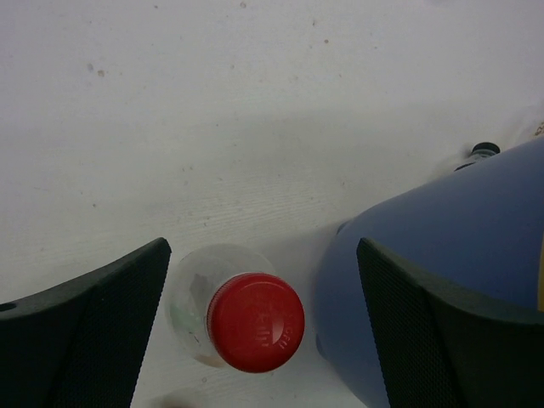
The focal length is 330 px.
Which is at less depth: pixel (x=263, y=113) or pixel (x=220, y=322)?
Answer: Pixel (x=220, y=322)
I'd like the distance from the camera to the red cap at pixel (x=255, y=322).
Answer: Roughly 0.104 m
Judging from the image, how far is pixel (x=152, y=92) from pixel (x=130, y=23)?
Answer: Roughly 0.080 m
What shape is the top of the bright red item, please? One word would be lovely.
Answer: Round
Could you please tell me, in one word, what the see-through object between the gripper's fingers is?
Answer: Bottle
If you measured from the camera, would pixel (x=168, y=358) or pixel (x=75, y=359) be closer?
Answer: Pixel (x=75, y=359)
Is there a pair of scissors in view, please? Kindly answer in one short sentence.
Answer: No, there are no scissors in view.
